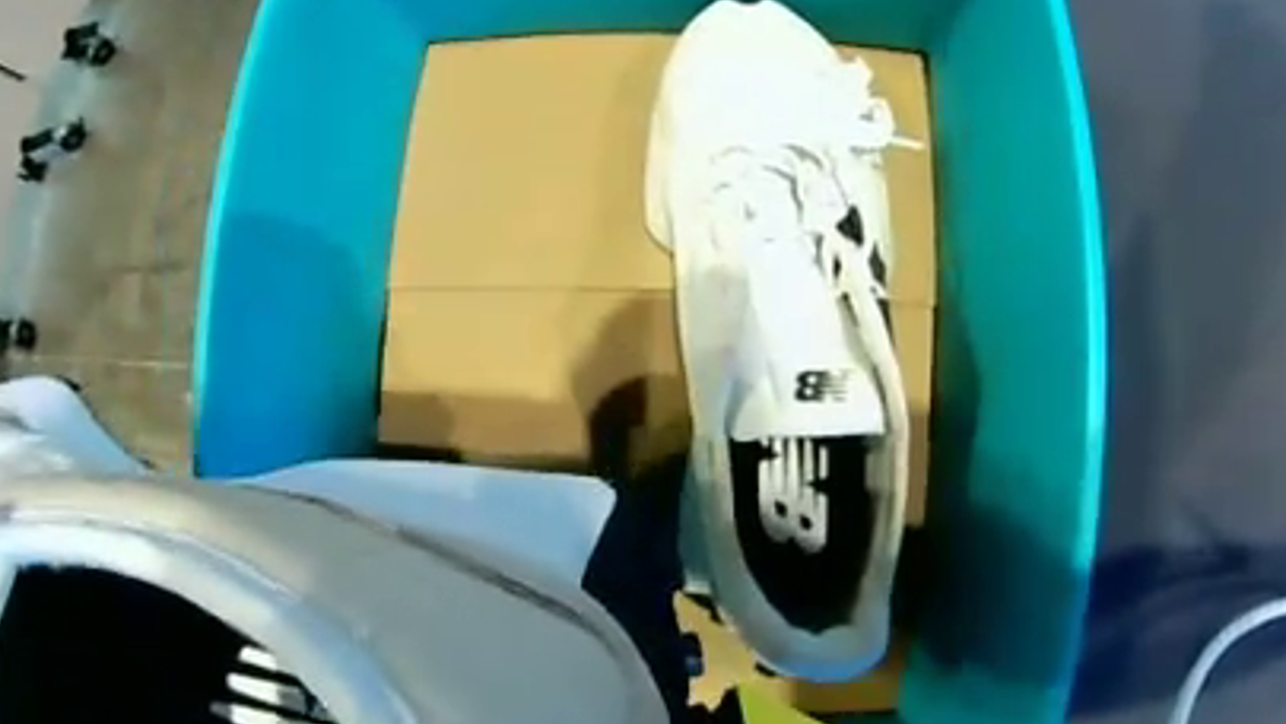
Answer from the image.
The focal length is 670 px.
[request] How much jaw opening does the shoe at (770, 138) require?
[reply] 7.3 cm
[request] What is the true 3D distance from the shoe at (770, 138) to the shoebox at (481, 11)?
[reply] 18.1 cm
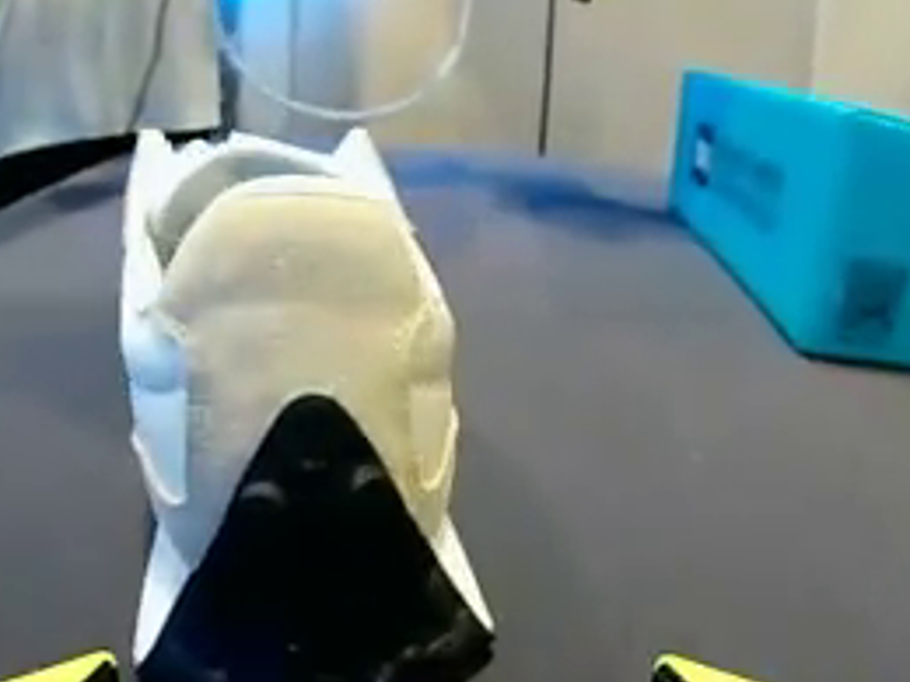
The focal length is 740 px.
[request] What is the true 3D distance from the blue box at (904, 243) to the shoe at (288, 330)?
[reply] 37.0 cm
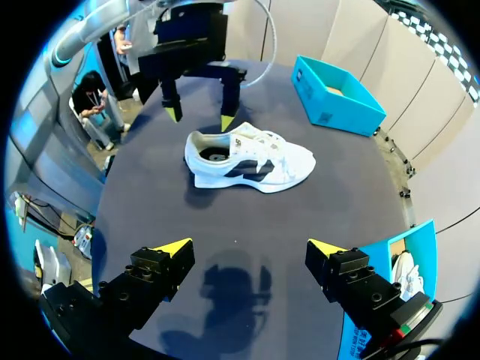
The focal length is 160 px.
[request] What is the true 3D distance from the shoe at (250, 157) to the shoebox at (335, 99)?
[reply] 34.5 cm
